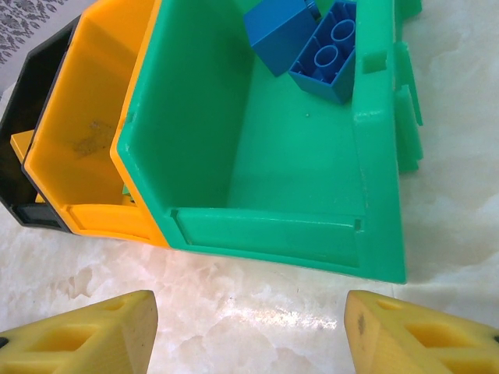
**Project the fingertip-to-yellow-orange bin seen at (x=86, y=156) vector onto the approach axis: how long is it? (in mm)**
Approx. 165 mm.

**Quick one: fingertip distance to the black bin seen at (x=31, y=93)? (in mm)**
It's 351 mm.

**how far r the fingers from the green bin seen at (x=265, y=234)
(in mm)**
approx 43 mm

